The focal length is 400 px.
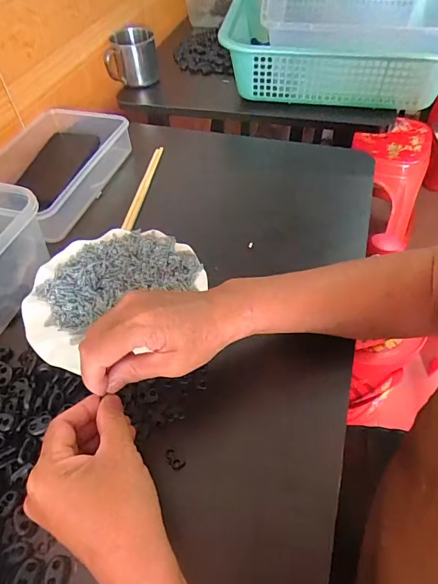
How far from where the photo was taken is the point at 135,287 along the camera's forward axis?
42.6cm

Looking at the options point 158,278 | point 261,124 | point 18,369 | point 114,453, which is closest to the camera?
point 114,453

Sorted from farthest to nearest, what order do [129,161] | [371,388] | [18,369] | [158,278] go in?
1. [371,388]
2. [129,161]
3. [158,278]
4. [18,369]

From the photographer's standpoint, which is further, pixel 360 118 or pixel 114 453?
pixel 360 118

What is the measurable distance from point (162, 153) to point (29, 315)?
0.34 m

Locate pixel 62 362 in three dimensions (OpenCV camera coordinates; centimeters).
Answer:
(-14.3, 6.4, 36.8)

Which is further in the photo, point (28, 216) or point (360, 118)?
point (360, 118)

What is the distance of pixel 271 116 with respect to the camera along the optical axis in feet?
2.22

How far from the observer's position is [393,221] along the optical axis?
4.177ft

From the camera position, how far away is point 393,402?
1.09m

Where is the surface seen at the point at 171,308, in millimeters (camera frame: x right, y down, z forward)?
(-35, 12, 296)

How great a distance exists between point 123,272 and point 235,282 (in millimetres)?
148

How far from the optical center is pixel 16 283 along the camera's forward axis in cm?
44.8

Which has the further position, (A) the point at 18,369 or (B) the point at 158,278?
(B) the point at 158,278

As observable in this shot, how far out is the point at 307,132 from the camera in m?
0.67

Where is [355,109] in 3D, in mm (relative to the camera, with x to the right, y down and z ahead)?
(227, -303, 672)

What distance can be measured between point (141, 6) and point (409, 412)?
1199 mm

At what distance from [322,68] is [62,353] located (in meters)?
0.56

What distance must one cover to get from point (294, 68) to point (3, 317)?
21.73 inches

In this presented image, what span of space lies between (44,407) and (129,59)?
66.3 centimetres

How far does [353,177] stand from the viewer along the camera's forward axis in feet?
1.81

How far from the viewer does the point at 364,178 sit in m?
0.55

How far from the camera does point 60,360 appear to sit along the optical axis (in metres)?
0.37
